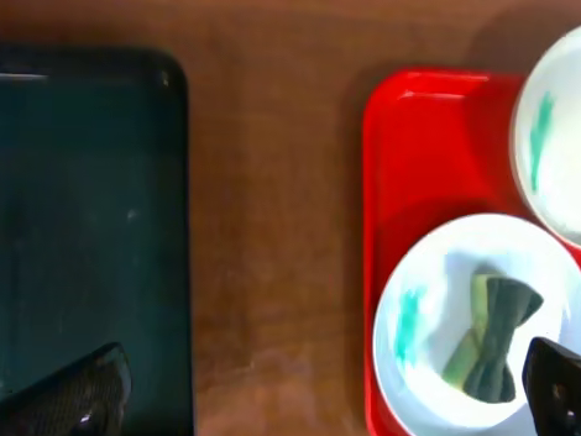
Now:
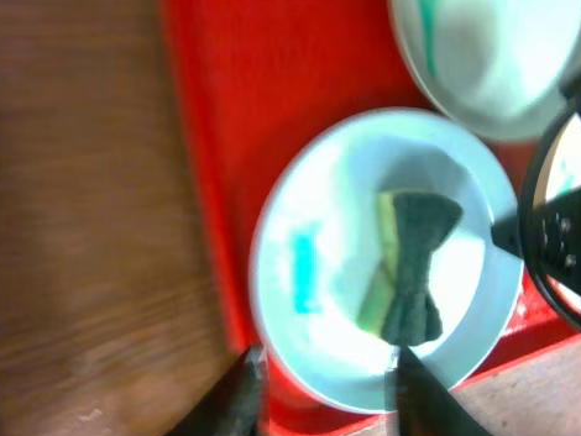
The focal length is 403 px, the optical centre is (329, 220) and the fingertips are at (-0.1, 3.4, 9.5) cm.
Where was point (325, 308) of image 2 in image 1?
[418, 357]
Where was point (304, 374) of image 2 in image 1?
[396, 409]
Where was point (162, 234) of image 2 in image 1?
[323, 275]
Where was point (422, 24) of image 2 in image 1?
[531, 155]
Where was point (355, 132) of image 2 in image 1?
[466, 227]
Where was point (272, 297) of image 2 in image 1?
[382, 338]
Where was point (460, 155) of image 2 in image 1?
[546, 257]
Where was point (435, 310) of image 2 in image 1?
[511, 377]
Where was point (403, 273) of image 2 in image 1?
[488, 341]
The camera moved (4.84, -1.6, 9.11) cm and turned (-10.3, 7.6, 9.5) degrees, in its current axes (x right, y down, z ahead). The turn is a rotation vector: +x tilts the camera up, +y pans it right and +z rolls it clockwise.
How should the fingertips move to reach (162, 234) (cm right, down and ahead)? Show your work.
Match in image 1: (323, 275)
Lens distortion: small
Without the rotation = (323, 275) rotated by (10.3, -7.6, -9.5) degrees = (273, 207)
Disparity in x = 273 − 162 = 111 px
Pixels from centre = 273 − 329 = -56 px
Depth = (focal length × move right − pixels from centre × move ahead) / disparity = (403 × 4.84 − (-56) × 9.11) / 111 = (1950.52 − (-510.16)) / 111 = 2460.68 / 111 = 22.2 cm
Right of the camera = (x − centre x) × depth / focal length = (162 − 329) × 22.2 / 403 = -9.2 cm
Down from the camera = (y − centre y) × depth / focal length = (234 − 220) × 22.2 / 403 = 0.8 cm
Offset = (right, down, depth) − fingertips = (-9.2, 0.8, 22.2) − (-0.1, 3.4, 9.5) = (-9.1, -2.6, 12.7) cm
Between the fingers? no
